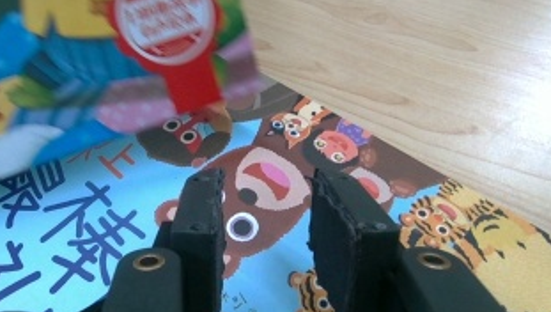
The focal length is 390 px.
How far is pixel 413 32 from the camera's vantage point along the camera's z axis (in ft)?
0.780

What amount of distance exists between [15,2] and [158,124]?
2.68 inches

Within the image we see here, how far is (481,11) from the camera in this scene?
0.815 feet

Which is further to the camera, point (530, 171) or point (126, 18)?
point (530, 171)

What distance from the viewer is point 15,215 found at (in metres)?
0.138

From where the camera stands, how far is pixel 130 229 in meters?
0.134

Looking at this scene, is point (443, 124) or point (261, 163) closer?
point (261, 163)

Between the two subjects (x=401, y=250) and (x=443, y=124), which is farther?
(x=443, y=124)

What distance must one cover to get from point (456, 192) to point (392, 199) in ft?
0.074

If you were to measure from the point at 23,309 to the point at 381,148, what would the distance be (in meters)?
0.141

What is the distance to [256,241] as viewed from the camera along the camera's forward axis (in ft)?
0.429

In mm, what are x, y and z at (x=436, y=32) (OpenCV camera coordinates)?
(92, -71, 237)

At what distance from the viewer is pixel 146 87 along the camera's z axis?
0.481ft

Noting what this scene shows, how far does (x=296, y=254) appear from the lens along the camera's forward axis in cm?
12.8

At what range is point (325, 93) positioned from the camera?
0.207 meters

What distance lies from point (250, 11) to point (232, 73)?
0.117m

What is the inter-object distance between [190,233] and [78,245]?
0.086 meters

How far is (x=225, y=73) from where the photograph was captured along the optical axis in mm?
158

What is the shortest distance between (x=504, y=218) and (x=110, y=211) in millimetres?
139

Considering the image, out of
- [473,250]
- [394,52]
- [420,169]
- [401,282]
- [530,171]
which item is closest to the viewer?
[401,282]

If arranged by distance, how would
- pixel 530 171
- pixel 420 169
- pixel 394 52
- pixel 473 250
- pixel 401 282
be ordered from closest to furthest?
pixel 401 282
pixel 473 250
pixel 420 169
pixel 530 171
pixel 394 52

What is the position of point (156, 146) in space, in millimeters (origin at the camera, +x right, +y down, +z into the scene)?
(-50, -4, 159)

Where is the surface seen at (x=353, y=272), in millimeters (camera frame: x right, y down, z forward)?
(14, 22, 72)
